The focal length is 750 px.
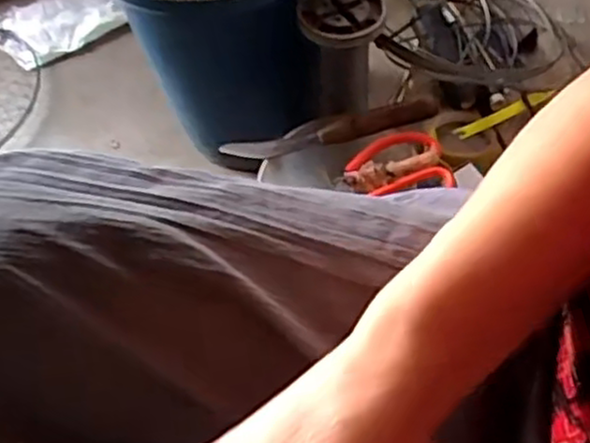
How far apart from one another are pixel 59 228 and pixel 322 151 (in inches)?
18.52

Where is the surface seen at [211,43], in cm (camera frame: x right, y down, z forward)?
(-8.1, -17.4, 74.2)

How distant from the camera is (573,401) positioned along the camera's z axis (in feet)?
1.108

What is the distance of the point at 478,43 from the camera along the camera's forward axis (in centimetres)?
93.6

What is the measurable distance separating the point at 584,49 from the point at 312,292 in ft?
2.199

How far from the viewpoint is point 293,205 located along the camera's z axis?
0.367 m

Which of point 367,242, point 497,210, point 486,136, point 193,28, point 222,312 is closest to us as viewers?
point 497,210

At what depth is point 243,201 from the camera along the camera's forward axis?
0.357 m

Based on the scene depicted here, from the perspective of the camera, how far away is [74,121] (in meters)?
0.985

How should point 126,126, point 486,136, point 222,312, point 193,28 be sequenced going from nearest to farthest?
point 222,312
point 193,28
point 486,136
point 126,126

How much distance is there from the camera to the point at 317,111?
86.2 cm

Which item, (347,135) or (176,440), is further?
(347,135)

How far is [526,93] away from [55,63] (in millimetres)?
632

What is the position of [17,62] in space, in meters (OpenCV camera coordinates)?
(-0.372, -0.216, 1.058)

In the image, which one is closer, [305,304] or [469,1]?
[305,304]

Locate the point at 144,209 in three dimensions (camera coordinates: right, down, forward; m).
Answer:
(-0.065, -0.005, 0.335)

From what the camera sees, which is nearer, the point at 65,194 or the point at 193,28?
the point at 65,194

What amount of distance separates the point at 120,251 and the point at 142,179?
0.042m

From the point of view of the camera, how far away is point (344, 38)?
2.280 ft

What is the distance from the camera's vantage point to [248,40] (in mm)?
750

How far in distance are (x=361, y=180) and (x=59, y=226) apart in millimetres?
426

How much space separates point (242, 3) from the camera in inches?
27.47

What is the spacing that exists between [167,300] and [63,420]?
0.068 meters
